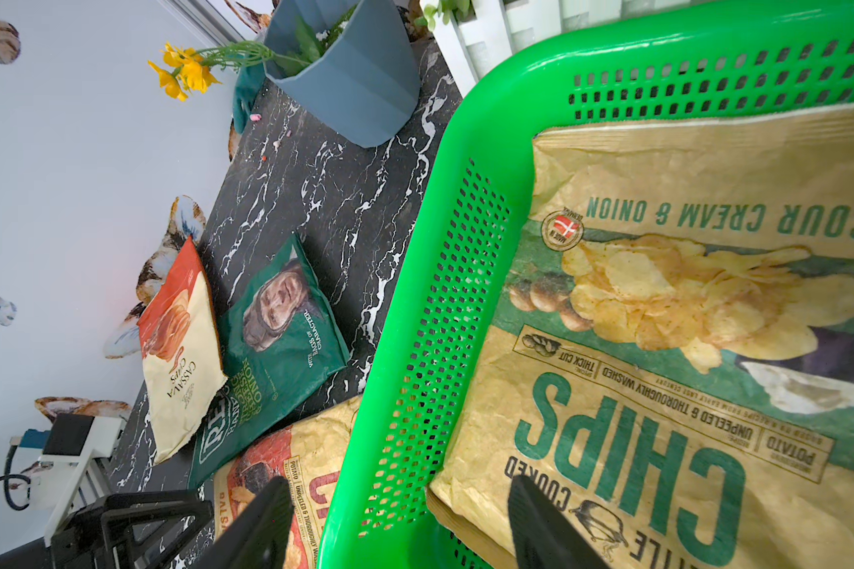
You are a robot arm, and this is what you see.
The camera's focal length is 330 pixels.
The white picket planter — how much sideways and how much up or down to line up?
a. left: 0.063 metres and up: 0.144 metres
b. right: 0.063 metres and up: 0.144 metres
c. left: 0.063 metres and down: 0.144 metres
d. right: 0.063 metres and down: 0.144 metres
b
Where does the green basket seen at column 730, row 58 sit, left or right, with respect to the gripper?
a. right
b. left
a
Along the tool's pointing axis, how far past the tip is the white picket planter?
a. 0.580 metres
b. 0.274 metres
b
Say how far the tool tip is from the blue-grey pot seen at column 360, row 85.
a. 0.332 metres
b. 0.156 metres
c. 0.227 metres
a
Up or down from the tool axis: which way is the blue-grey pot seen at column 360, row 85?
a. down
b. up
b
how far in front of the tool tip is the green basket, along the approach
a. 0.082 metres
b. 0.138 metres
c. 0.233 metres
b
